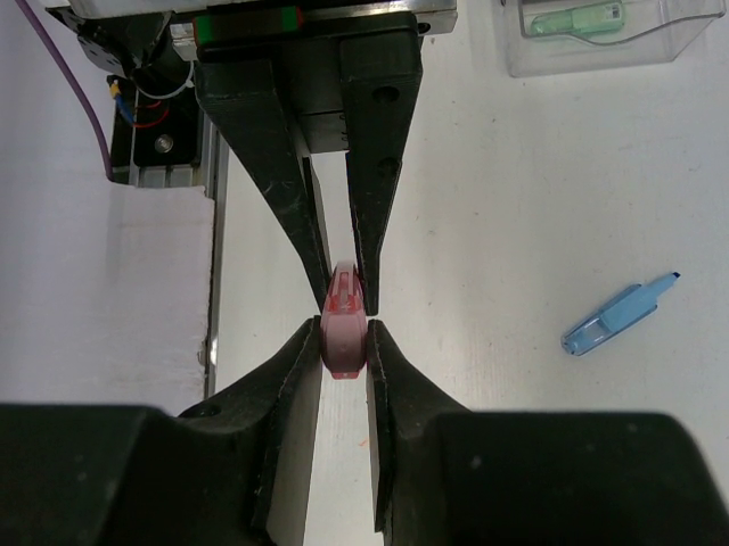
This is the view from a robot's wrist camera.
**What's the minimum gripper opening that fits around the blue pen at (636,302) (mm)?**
27 millimetres

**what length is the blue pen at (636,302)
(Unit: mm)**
118 millimetres

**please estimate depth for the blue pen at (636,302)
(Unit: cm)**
37.6 centimetres

